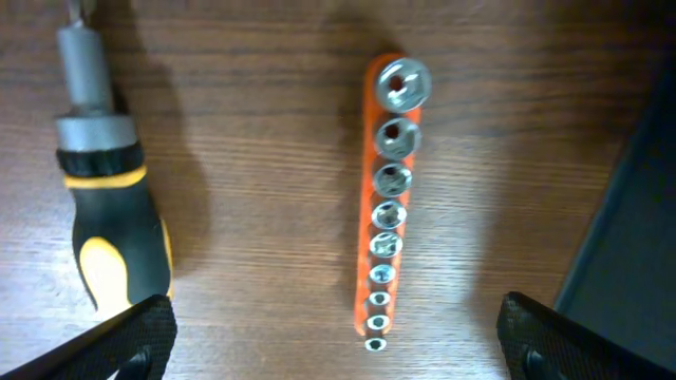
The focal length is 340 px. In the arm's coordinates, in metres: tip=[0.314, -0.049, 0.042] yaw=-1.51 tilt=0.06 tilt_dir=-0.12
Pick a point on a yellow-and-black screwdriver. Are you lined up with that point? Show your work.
Yellow-and-black screwdriver: at (111, 201)
Spot straight below the gripper: (335, 222)
Offset right in the picture ~ -0.074 m
Offset up in the picture ~ 0.021 m
Picture right, in the arm's axes = (cos(yaw), sin(yaw)) = (cos(-1.51), sin(-1.51)) = (0.061, -0.998)
Picture up, in the arm's axes = (-sin(yaw), cos(yaw)) = (0.998, 0.061)
Move = offset right * picture right + offset up * picture up = -0.074 * (0.061, -0.998) + 0.021 * (0.998, 0.061) = (0.016, 0.075) m
Goal = tip + move = (0.314, -0.049) + (0.016, 0.075) = (0.330, 0.026) m
Length of the move = sqrt(0.016**2 + 0.075**2) = 0.077 m
Lined up (within 0.02 m)? 0.077 >= 0.02, so no
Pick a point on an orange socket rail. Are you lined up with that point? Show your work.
Orange socket rail: at (390, 201)
Spot straight below the gripper: (335, 222)
Offset right in the picture ~ 0.019 m
Offset up in the picture ~ 0.019 m
Picture right, in the arm's axes = (cos(yaw), sin(yaw)) = (cos(-1.51), sin(-1.51)) = (0.061, -0.998)
Picture up, in the arm's axes = (-sin(yaw), cos(yaw)) = (0.998, 0.061)
Move = offset right * picture right + offset up * picture up = 0.019 * (0.061, -0.998) + 0.019 * (0.998, 0.061) = (0.020, -0.018) m
Goal = tip + move = (0.314, -0.049) + (0.020, -0.018) = (0.334, -0.067) m
Length of the move = sqrt(0.020**2 + (-0.018)**2) = 0.027 m
Lined up (within 0.02 m)? 0.027 >= 0.02, so no
